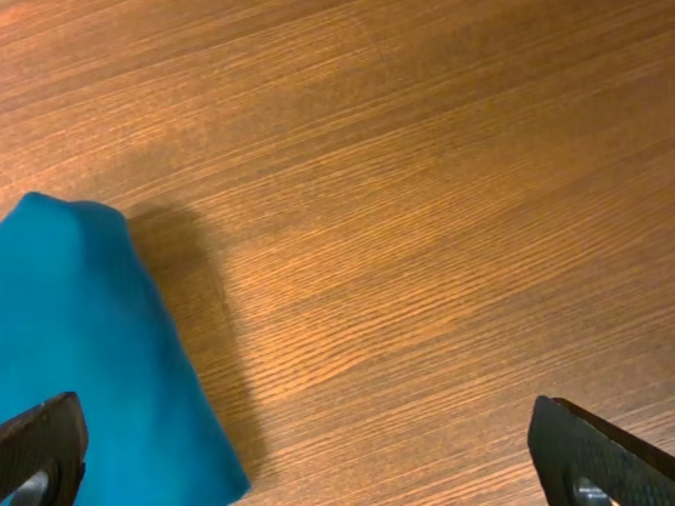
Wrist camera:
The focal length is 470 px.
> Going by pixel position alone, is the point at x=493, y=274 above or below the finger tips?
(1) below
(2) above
2
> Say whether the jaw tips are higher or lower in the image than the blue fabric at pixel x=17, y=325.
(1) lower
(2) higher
1
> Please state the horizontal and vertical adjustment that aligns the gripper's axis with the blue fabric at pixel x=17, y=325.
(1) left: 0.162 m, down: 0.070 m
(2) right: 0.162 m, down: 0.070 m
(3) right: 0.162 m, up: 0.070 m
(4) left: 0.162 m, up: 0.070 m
1
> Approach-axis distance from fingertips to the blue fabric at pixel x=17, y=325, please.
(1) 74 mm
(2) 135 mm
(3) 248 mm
2
